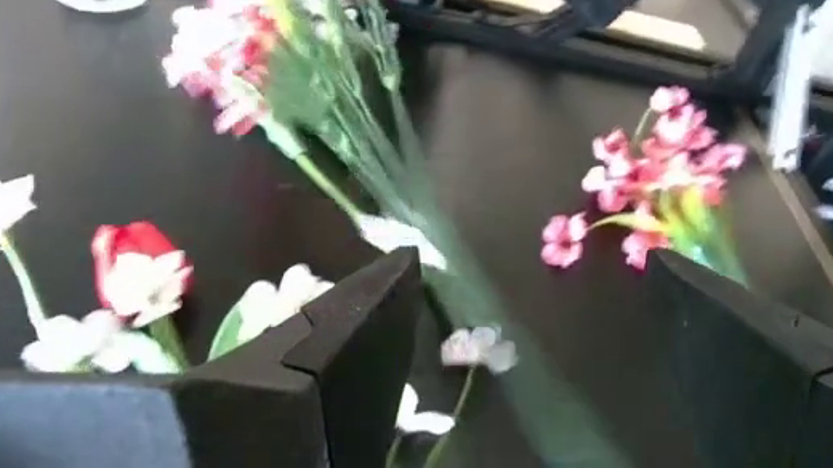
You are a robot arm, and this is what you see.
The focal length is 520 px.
Could you tell me how far to the left or right the green flower stem at column 34, row 308 is from the fingers in cm?
Answer:
21.5 centimeters to the left
Determine whether the thin stem at column 301, row 161 or the pink blossom at column 564, row 233 is closer to the gripper's fingertip.
Answer:
The pink blossom
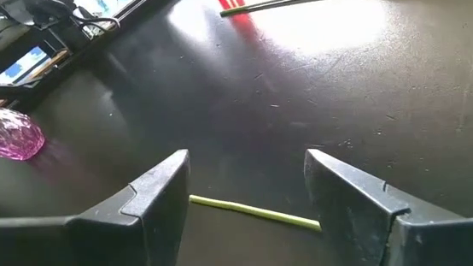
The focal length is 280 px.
Could you tell me how far to the left or right the stem at column 302, row 221 is from the fingers in cm?
Answer:
3.6 centimeters to the right
